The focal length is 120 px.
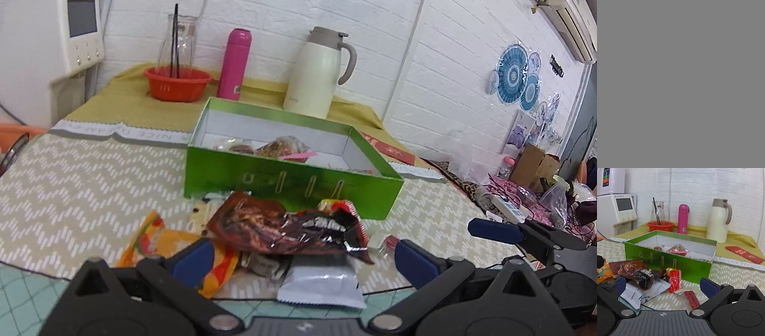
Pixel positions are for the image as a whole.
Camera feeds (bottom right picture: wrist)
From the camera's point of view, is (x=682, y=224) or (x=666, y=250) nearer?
(x=666, y=250)

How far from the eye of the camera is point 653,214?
2.385 feet

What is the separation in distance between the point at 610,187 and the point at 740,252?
91.8 centimetres

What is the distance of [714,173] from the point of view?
0.65 m

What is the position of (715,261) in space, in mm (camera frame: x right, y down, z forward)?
(133, 35, 448)

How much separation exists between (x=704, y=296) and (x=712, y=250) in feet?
0.80

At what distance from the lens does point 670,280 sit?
0.942ft

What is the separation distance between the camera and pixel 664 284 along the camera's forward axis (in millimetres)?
268

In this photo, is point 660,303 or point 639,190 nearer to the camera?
point 660,303

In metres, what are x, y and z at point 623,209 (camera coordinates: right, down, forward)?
(-0.405, -0.307, 0.754)

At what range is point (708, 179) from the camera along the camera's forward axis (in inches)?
26.73

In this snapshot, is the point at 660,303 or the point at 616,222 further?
the point at 616,222

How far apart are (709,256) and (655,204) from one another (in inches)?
18.41

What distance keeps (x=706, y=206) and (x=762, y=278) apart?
22.80 inches

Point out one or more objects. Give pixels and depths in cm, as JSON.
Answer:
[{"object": "white packet", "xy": [634, 295], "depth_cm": 21.4}, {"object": "red strip packet", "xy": [691, 299], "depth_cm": 23.4}]

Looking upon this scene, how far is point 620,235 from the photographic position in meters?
0.65

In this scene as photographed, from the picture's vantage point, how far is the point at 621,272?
26.1cm

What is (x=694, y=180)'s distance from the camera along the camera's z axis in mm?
705
